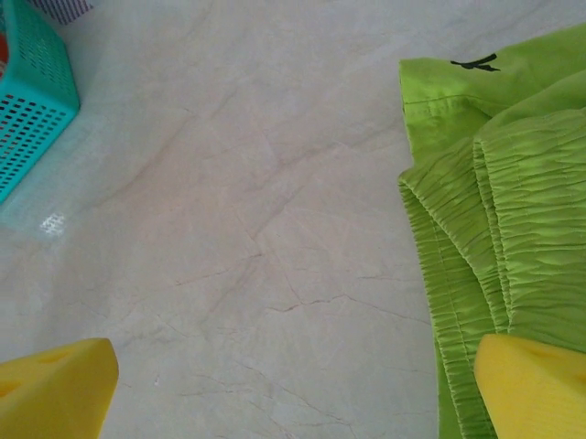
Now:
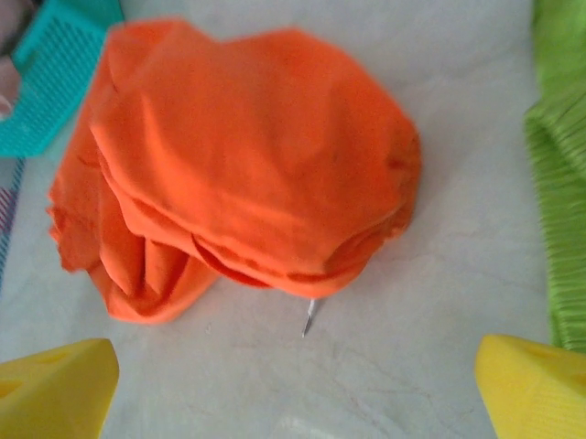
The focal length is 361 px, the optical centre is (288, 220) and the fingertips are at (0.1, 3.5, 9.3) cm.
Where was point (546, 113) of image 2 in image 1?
[410, 179]
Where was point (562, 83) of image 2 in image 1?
[423, 155]
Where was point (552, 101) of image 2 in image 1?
[412, 170]
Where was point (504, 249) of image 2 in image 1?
[401, 289]
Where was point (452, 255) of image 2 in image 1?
[361, 296]
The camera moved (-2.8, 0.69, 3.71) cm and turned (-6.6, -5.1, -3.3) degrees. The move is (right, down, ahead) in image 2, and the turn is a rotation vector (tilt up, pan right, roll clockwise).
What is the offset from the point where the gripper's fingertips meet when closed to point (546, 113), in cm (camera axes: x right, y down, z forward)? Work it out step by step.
Same point in image 1: (410, 179)
Lens distortion: small
With the camera's turn undone = (410, 179) rotated by (6.6, 5.1, 3.3) degrees = (453, 142)
Shift in x = 453 − 546 = -93 px
Pixels from centre = 453 − 288 = 165 px
Depth = (focal length × move right − pixels from centre × move ahead) / shift = (361 × (-2.8) − 165 × 3.71) / (-93) = (-1010.8 − 612.15) / (-93) = -1622.95 / (-93) = 17.5 cm
Right of the camera ≈ 12.7 cm
Down from the camera ≈ -5.2 cm
Offset = (right, down, depth) − fingertips = (12.7, -5.2, 17.5) − (0.1, 3.5, 9.3) = (12.6, -8.7, 8.2) cm
Would closing now pinch that exact spot? no
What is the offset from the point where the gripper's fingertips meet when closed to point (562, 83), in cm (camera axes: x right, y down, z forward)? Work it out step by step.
Same point in image 1: (423, 155)
Lens distortion: small
With the camera's turn undone = (423, 155) rotated by (6.6, 5.1, 3.3) degrees = (470, 117)
Shift in x = 470 − 562 = -92 px
Pixels from centre = 470 − 288 = 182 px
Depth = (focal length × move right − pixels from centre × move ahead) / shift = (361 × (-2.8) − 182 × 3.71) / (-92) = (-1010.8 − 675.22) / (-92) = -1686.02 / (-92) = 18.3 cm
Right of the camera ≈ 14.1 cm
Down from the camera ≈ -7.0 cm
Offset = (right, down, depth) − fingertips = (14.1, -7.0, 18.3) − (0.1, 3.5, 9.3) = (14.0, -10.5, 9.0) cm
Would closing now pinch that exact spot? no
